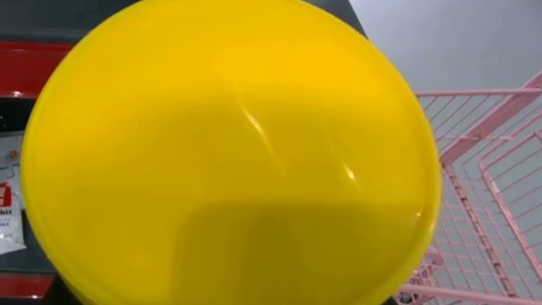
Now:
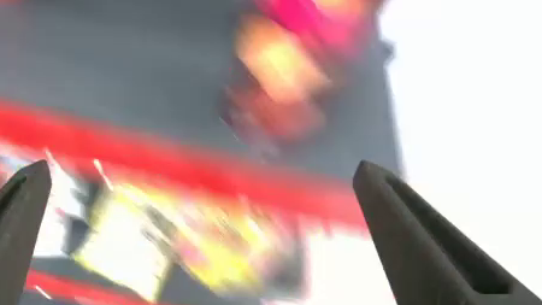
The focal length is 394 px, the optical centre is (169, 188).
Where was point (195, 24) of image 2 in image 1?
out of view
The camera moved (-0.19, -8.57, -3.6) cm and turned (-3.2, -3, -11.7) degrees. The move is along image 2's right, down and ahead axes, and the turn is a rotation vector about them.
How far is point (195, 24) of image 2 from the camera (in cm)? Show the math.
Same point in image 1: out of view, so can't triangulate
Depth ≈ 40.9 cm
